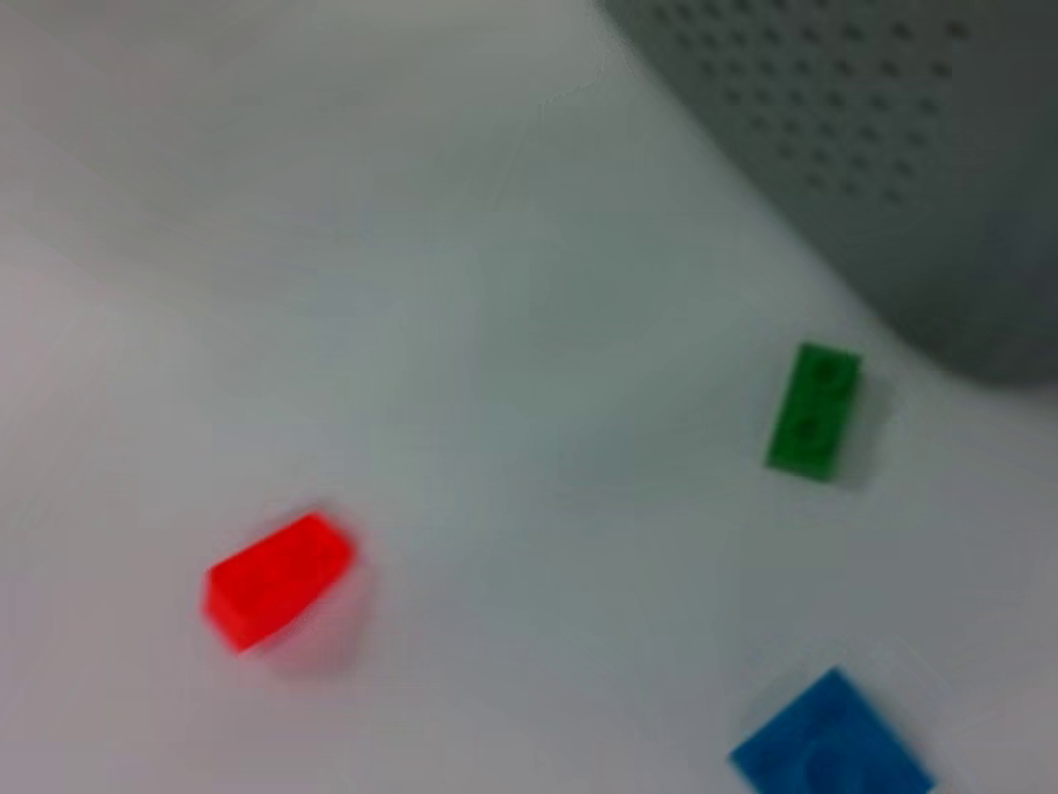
Q: In the image, which direction should the green block at <824, 381> be nudged to increase its distance from the red block at <262, 586>, right or left? Answer in JSON.
A: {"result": "right"}
Q: Suppose the blue block at <829, 745> gets packed so it sits right over the red block at <262, 586>. In the photo, does the blue block at <829, 745> move right or left? Answer in JSON.
A: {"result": "left"}
Q: If the image is revealed gradually from the bottom up, which of the red block at <262, 586> or the green block at <824, 381> appears last? Answer in JSON.
A: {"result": "the green block"}
Q: Should the operator aim the camera further left or right to frame the blue block at <829, 745> in the middle? Answer in JSON.
A: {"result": "right"}
